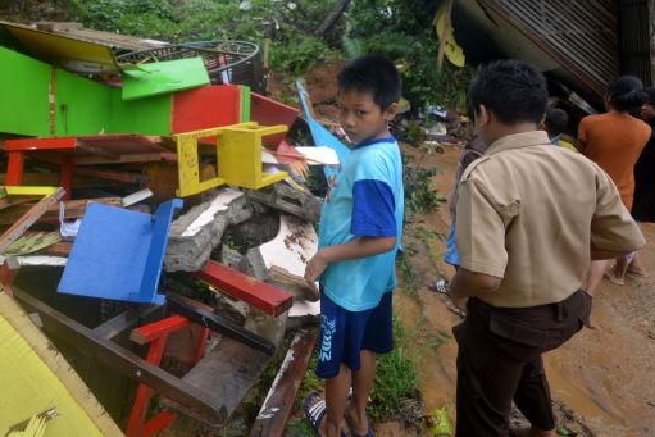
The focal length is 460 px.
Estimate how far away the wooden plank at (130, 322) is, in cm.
220.9
